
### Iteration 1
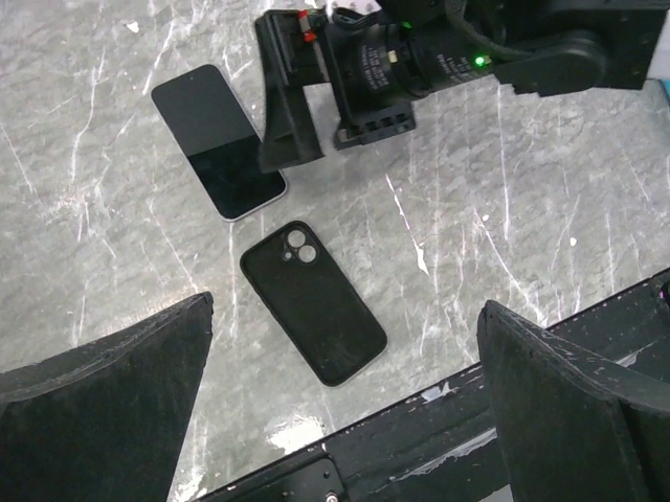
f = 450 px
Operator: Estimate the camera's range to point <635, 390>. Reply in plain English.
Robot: Close to 0.073 m.
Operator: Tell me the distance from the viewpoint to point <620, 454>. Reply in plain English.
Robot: Point <620, 454> sits about 0.064 m away.
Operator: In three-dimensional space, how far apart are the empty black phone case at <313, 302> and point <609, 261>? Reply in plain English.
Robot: It's about 0.333 m.

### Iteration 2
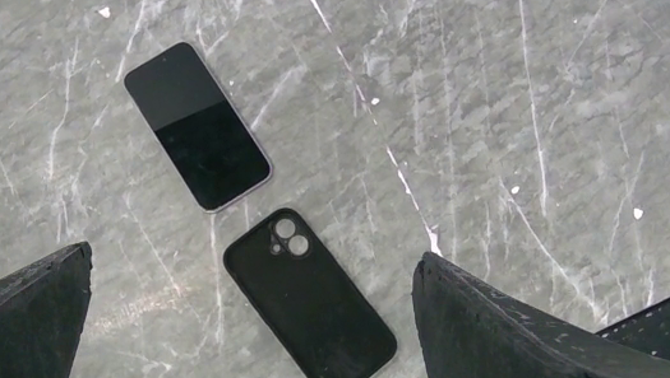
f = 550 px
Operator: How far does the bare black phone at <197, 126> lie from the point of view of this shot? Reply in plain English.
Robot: Depth: 0.470 m.
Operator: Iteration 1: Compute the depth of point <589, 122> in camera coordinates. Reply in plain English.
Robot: It's about 0.507 m away.
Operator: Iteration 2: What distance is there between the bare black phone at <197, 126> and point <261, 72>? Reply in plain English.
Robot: Just about 0.076 m.
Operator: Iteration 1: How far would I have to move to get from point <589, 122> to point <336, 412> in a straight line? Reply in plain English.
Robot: About 0.430 m apart.
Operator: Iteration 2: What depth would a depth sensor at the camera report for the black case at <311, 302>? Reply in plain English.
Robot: It's 0.451 m away.
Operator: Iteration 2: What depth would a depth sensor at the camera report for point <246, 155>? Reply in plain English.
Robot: I'd estimate 0.470 m.
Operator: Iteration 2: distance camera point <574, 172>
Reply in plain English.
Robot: About 0.501 m.
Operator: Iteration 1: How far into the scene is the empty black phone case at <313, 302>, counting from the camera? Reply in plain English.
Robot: 0.431 m.
